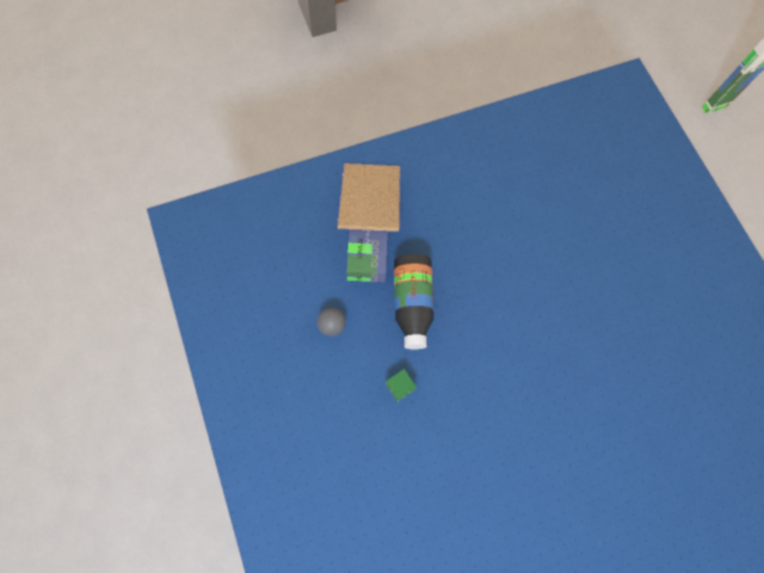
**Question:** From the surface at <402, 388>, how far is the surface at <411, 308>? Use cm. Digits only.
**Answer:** 10.8

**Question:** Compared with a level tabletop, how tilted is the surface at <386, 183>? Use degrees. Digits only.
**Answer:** 20

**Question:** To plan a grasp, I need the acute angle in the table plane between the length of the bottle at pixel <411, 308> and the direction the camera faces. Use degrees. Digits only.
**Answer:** 6

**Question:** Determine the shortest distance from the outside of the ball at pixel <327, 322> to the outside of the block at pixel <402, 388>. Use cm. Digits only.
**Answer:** 9.3

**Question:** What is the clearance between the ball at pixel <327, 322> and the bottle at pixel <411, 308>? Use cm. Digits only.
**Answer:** 7.0

